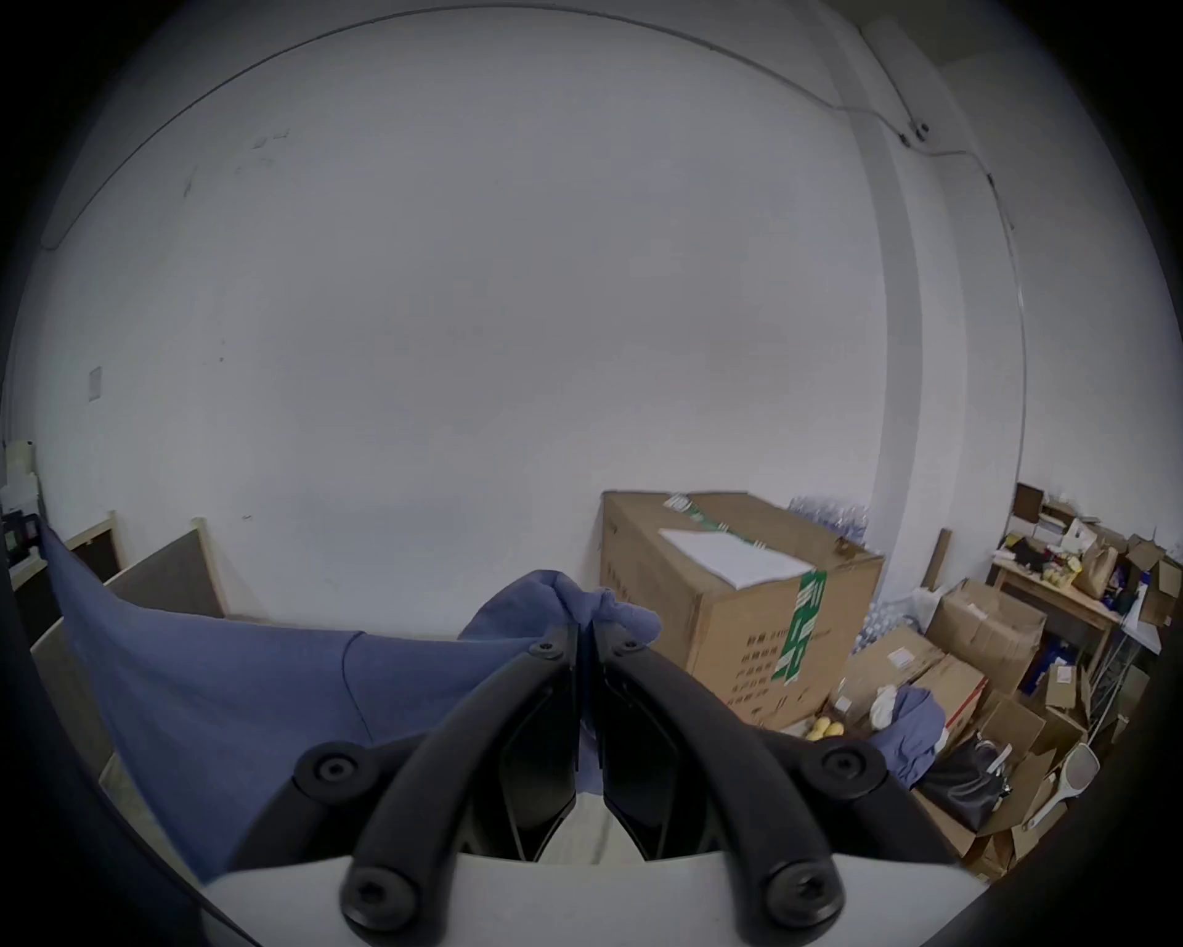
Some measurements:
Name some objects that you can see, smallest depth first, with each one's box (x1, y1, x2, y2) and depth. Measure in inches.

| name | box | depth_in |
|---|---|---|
| large cardboard box | [601, 492, 882, 729] | 23.0 |
| white paper sheet | [659, 529, 814, 589] | 24.2 |
| plastic bottle pack | [787, 496, 868, 545] | 46.0 |

